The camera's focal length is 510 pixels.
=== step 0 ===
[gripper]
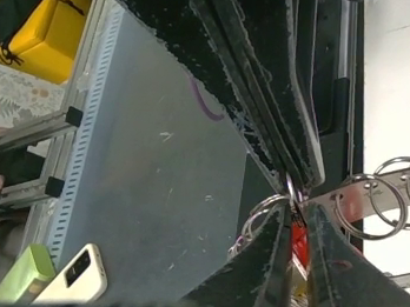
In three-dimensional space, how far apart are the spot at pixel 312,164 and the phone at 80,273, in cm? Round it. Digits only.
61

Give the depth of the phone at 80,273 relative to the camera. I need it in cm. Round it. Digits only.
71

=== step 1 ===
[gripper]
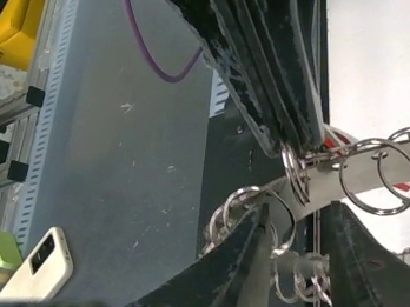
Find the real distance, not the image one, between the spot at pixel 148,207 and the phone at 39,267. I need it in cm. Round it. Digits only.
19

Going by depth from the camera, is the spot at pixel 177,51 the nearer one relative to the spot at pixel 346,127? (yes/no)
no

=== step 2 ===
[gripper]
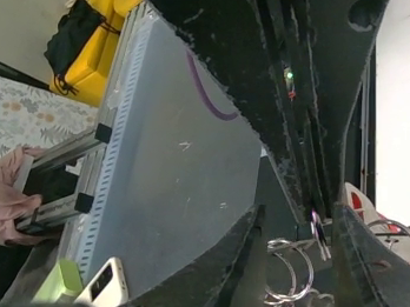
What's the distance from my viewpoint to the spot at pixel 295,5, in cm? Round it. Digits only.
10

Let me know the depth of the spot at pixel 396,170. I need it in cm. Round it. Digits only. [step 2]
42

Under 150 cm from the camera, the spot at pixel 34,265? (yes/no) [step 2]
yes

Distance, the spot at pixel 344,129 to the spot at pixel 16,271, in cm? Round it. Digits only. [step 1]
50

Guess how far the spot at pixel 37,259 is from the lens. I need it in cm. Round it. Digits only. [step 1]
69

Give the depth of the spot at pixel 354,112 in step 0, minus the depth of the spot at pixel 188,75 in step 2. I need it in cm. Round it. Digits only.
-26

